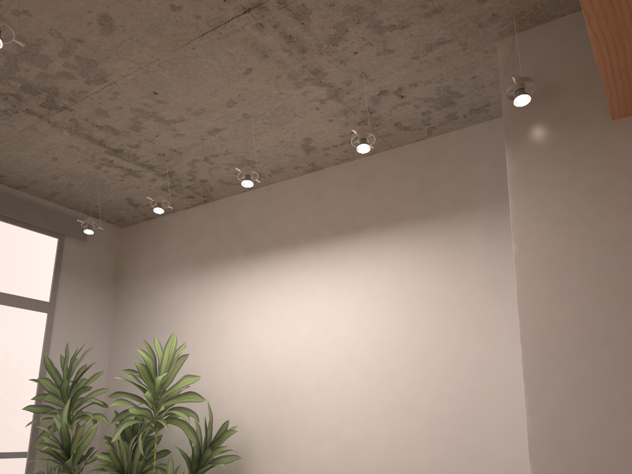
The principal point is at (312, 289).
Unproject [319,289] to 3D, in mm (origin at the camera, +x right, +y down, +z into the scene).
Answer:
(53, -1, 3963)

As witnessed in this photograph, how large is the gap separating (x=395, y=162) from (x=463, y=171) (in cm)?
52

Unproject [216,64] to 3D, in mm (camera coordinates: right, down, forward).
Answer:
(-523, -1241, 2999)

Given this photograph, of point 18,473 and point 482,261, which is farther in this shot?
point 18,473

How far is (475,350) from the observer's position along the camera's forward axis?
10.6ft

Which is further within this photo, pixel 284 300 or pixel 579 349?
pixel 284 300

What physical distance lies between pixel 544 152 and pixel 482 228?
879 mm

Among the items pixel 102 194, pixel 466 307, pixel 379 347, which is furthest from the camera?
pixel 102 194

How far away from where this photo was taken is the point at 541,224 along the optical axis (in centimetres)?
245

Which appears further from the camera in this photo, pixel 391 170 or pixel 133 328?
pixel 133 328

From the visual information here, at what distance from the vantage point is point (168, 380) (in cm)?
374

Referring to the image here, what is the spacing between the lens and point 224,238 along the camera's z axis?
464cm

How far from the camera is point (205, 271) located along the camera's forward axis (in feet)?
15.4

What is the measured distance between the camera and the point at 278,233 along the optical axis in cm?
431

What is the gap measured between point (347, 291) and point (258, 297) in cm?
81

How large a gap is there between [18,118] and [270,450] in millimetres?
2813

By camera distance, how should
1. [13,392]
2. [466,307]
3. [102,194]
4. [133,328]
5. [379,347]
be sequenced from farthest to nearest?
[133,328], [102,194], [13,392], [379,347], [466,307]

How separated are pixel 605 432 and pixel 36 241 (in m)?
4.52

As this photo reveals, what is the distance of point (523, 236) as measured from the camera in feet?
8.16

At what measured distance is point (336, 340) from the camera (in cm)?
379

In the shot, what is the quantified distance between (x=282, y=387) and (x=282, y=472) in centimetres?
58

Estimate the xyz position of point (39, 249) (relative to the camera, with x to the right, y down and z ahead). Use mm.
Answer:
(-2384, -352, 4761)

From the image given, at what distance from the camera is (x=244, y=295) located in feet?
14.3
